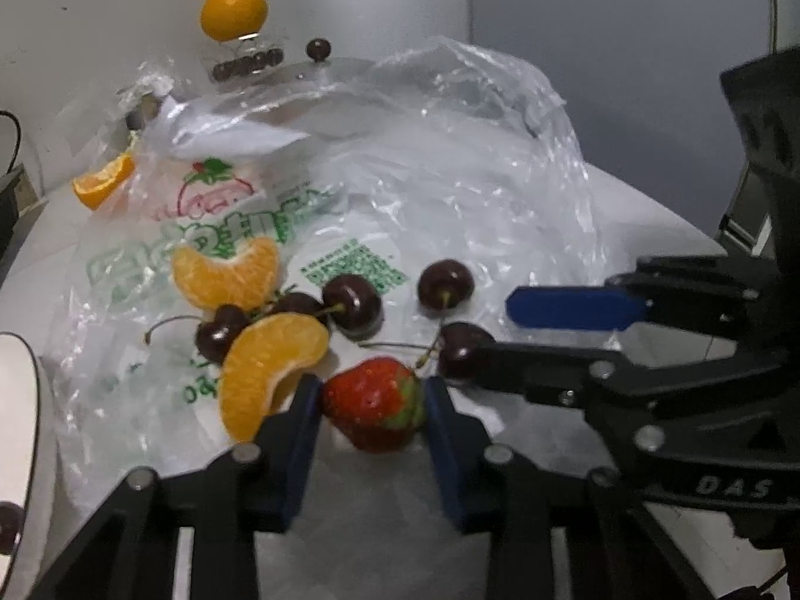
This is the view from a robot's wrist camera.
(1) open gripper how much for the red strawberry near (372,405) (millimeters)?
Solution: 29
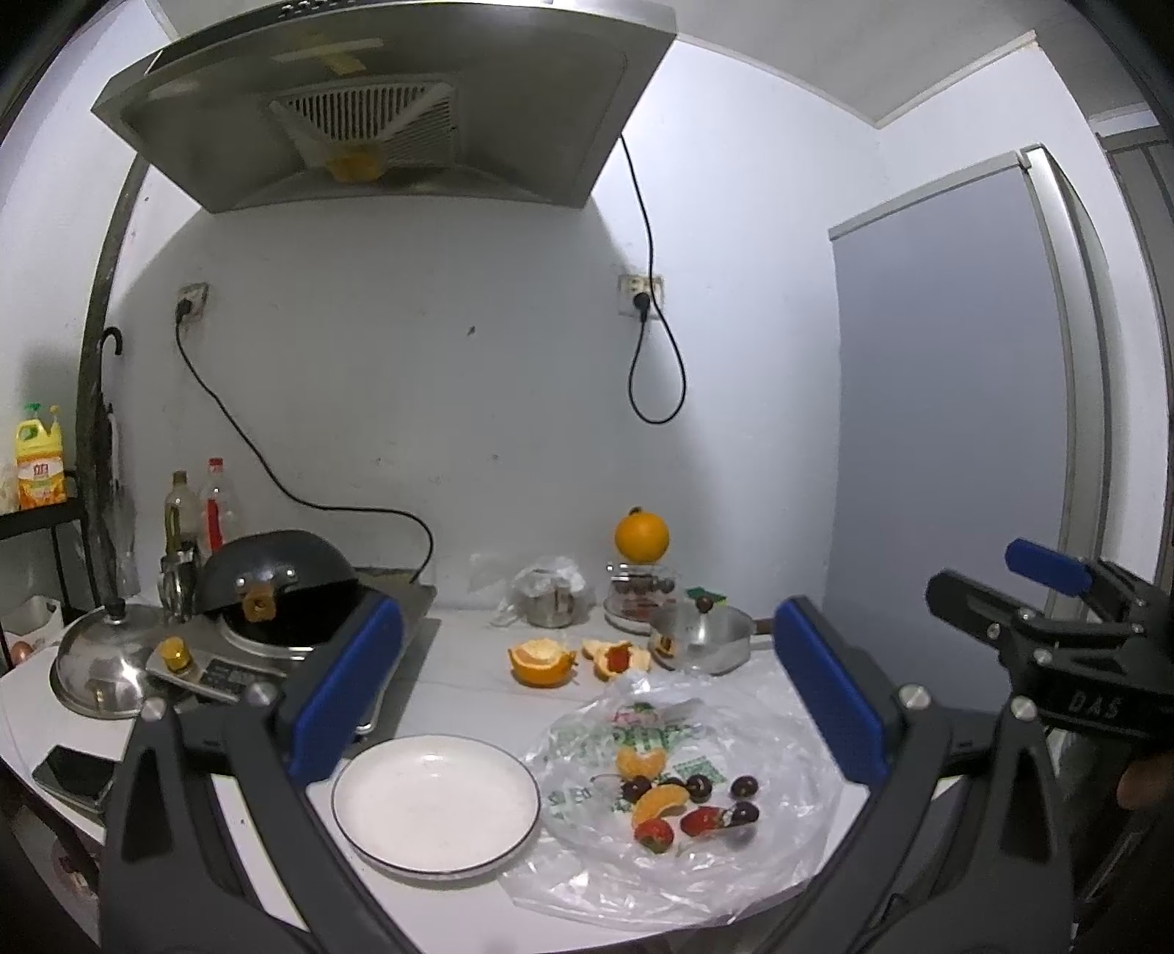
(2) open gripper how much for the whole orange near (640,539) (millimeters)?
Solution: 98
